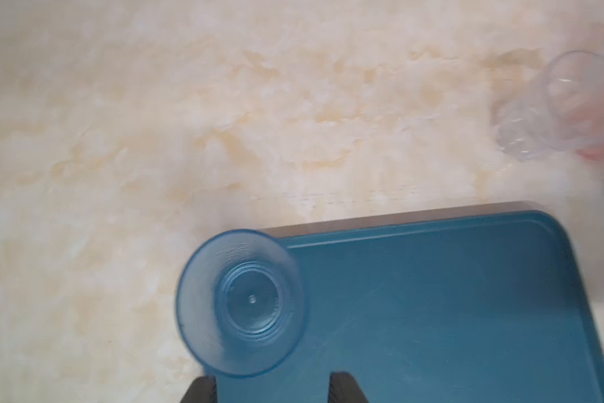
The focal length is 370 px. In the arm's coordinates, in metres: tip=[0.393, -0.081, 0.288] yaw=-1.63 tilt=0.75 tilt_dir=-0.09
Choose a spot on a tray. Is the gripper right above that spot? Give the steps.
Tray: at (450, 314)
Going straight down, the gripper lands at: (259, 327)
Gap right in the picture ≈ 0.188 m
Gap up in the picture ≈ 0.009 m
Picture right, in the arm's axes = (cos(yaw), sin(yaw)) = (cos(-1.63), sin(-1.63)) = (-0.059, -0.998)
Picture up, in the arm's axes = (-sin(yaw), cos(yaw)) = (0.998, -0.059)
Move = gap right × picture right + gap up × picture up = 0.188 × (-0.059, -0.998) + 0.009 × (0.998, -0.059) = (-0.002, -0.188) m
Goal = tip + move = (0.393, -0.081) + (-0.002, -0.188) = (0.391, -0.269) m
Length of the move = √((-0.002)² + (-0.188)²) = 0.188 m
Lined up (within 0.02 m)? 0.188 ≥ 0.02, so no
